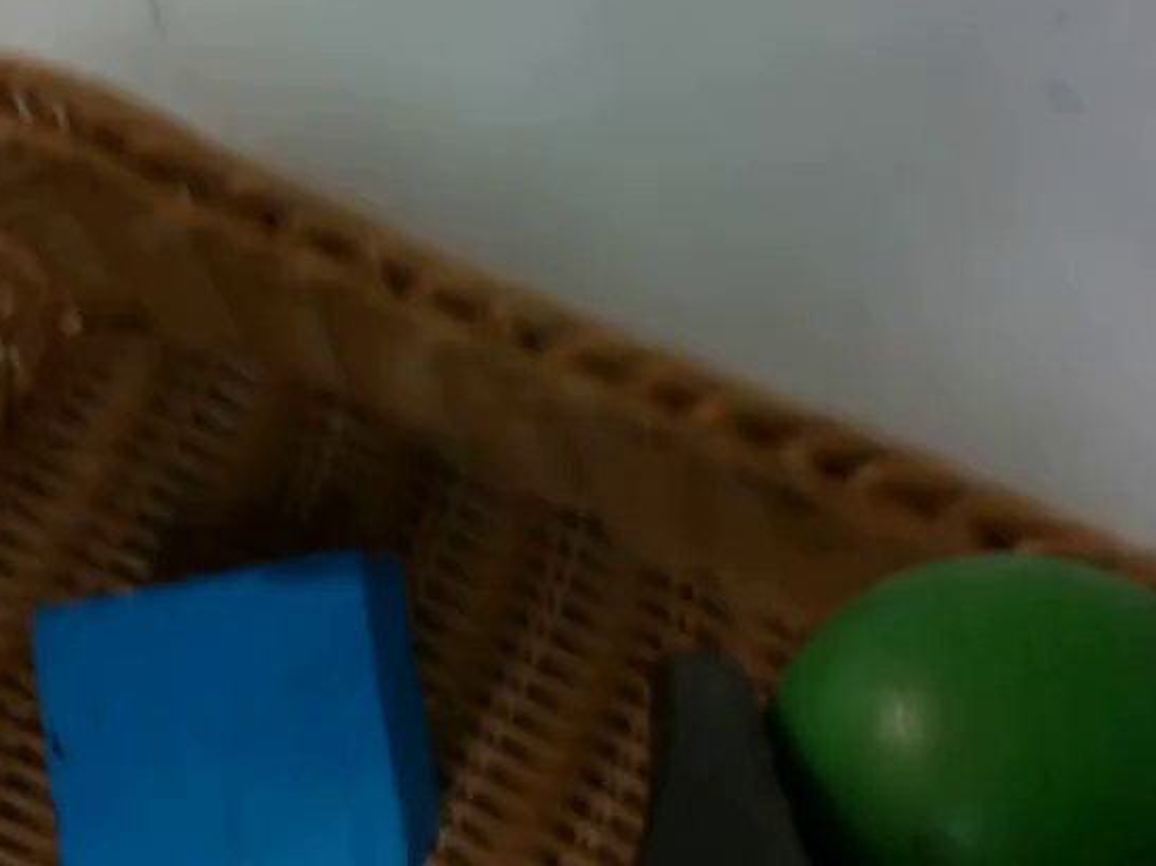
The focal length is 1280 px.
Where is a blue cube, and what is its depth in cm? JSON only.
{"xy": [234, 717], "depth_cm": 20.0}
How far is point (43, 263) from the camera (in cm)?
25.3
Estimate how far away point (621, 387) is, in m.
0.194
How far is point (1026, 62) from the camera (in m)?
0.265
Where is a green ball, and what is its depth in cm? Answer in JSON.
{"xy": [967, 719], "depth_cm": 9.0}
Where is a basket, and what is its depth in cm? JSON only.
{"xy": [118, 362], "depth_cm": 26.3}
